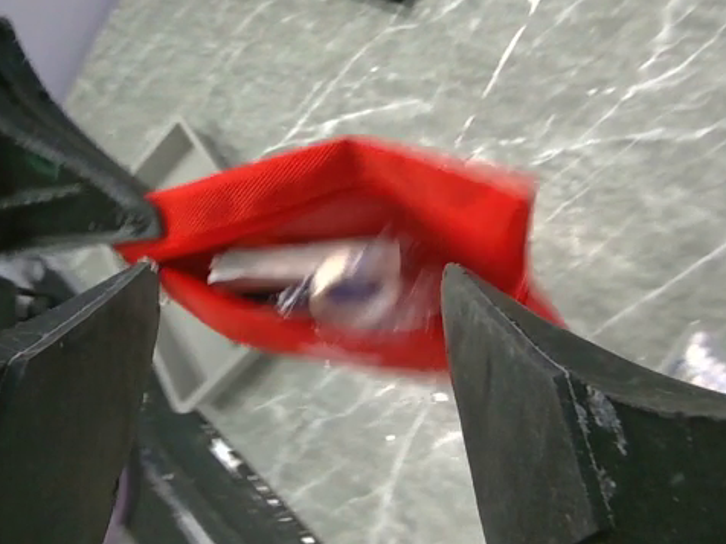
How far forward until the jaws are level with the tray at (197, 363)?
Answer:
14 centimeters
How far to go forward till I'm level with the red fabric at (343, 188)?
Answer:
6 centimeters
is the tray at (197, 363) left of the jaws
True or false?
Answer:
True
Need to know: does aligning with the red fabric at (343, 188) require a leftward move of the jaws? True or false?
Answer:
False
